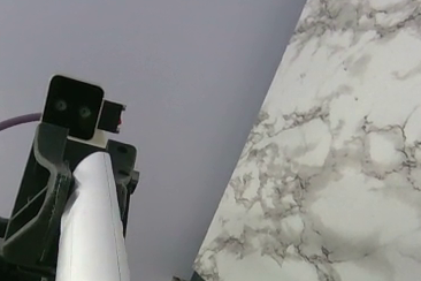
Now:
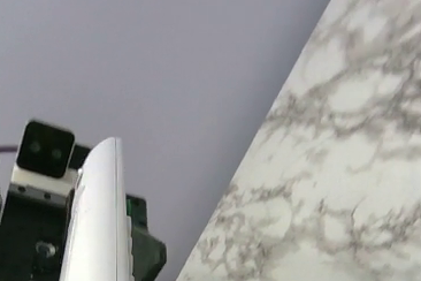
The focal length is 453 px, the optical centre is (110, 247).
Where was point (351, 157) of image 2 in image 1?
[398, 60]
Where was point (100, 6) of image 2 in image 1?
out of view
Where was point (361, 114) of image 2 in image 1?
[409, 5]
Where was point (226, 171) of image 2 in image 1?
[254, 98]
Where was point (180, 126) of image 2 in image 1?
[198, 54]
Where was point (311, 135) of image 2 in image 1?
[348, 41]
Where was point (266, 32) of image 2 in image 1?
out of view
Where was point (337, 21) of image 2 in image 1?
out of view
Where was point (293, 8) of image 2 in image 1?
out of view
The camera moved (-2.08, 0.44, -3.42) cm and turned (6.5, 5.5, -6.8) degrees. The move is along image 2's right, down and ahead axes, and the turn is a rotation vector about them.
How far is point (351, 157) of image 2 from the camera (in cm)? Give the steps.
Same point in image 1: (398, 60)
Lens distortion: too large to triangulate
Depth: about 44.1 cm
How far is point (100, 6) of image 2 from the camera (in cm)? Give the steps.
Same point in image 1: out of view, so can't triangulate
Depth: about 66.9 cm
